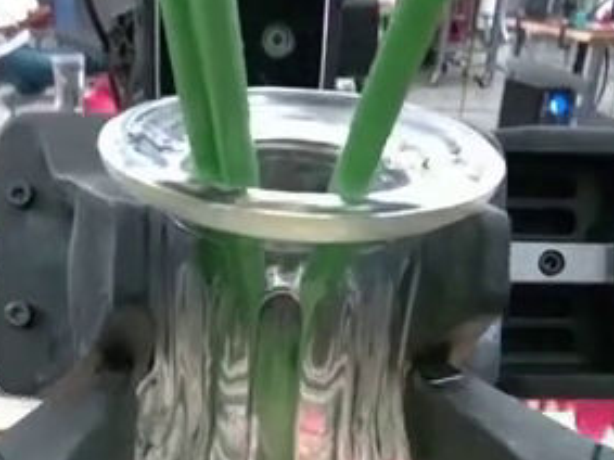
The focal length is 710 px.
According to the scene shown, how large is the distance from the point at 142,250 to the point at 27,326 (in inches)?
2.57

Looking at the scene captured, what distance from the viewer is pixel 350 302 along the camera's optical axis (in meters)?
0.086

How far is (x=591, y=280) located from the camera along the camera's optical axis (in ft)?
0.556

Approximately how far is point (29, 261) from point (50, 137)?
0.085 ft

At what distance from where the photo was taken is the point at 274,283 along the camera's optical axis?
0.082 metres

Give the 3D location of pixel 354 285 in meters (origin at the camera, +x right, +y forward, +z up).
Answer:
(0.005, 0.085, -0.007)

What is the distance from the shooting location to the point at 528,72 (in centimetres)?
481.6

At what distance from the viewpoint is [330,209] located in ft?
0.260

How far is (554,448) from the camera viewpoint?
0.252 ft

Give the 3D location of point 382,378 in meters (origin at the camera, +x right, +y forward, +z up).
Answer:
(0.009, 0.092, -0.019)

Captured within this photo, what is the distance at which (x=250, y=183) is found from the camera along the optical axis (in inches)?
3.32

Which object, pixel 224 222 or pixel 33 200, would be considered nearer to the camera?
pixel 224 222

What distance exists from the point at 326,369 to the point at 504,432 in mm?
21

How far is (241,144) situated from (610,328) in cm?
12.3

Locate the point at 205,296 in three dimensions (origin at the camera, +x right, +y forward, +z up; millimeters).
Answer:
(-13, 85, -8)

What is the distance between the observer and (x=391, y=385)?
9.4cm

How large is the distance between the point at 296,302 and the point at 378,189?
16 mm

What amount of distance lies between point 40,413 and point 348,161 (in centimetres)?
4.6

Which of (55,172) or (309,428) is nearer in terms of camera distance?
(309,428)

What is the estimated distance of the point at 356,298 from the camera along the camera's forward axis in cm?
8.6

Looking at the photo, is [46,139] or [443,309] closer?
[443,309]
